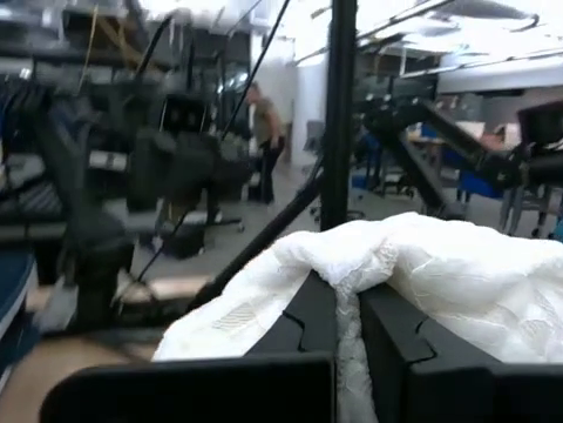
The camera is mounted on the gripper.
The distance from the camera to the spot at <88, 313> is 0.56 m.
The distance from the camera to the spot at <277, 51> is 5.10 m.
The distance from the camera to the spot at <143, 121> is 0.41 m.
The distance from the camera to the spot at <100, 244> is 0.54 m.
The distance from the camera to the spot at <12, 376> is 0.47 m.
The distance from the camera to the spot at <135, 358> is 0.50 m.
